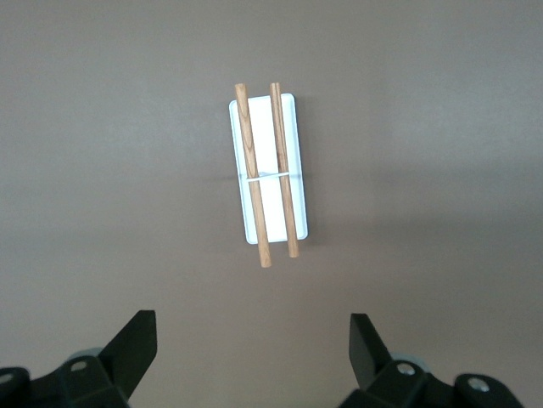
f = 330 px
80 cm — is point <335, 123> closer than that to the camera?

yes

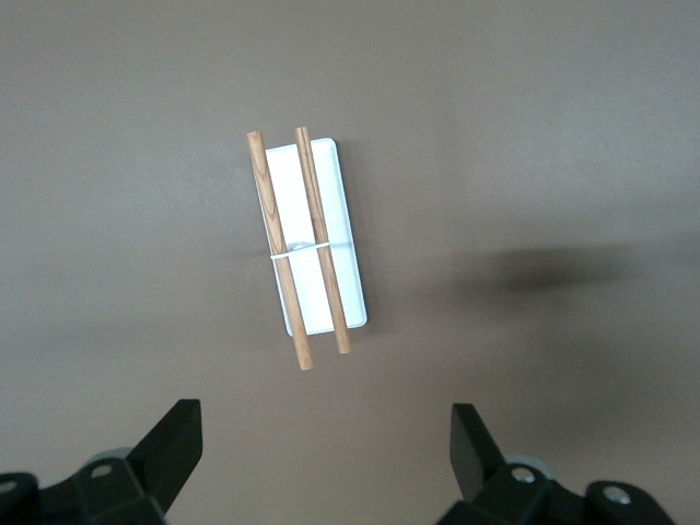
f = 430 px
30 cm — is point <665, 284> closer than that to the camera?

no

